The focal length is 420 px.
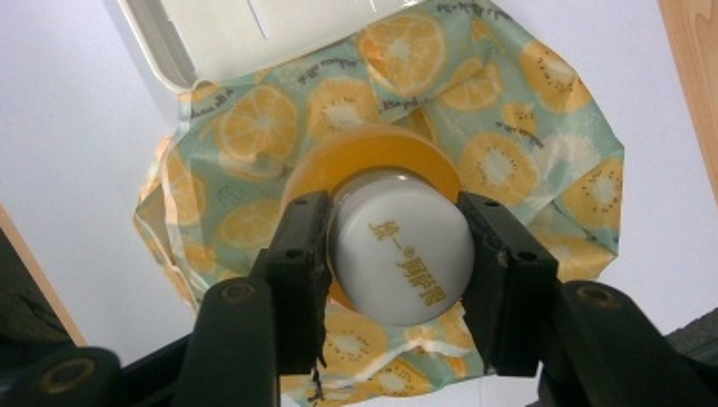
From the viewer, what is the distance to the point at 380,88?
0.241 m

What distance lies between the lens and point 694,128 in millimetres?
337

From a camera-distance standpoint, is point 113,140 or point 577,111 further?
point 113,140

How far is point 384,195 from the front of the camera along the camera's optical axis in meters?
0.088

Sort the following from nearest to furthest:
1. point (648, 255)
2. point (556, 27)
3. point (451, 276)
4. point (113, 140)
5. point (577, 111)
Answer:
point (451, 276) → point (577, 111) → point (113, 140) → point (556, 27) → point (648, 255)

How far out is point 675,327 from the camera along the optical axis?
0.361 meters

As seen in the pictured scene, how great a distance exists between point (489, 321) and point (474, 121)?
0.193m

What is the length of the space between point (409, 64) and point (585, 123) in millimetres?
102

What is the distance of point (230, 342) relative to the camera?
6.0 cm

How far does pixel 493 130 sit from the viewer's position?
253 millimetres

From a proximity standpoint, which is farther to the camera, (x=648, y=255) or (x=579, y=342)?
(x=648, y=255)

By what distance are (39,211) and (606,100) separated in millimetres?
428

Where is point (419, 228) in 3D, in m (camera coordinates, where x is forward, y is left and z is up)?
(0.088, -0.013, -0.005)

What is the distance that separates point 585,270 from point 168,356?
219 mm

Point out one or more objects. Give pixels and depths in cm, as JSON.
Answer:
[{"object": "bag", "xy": [520, 151], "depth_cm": 24.7}, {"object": "white cap", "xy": [403, 257], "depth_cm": 8.9}]

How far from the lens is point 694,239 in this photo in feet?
1.146

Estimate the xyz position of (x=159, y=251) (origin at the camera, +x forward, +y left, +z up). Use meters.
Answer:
(0.258, 0.126, -0.030)

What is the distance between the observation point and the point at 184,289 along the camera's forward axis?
0.272 meters
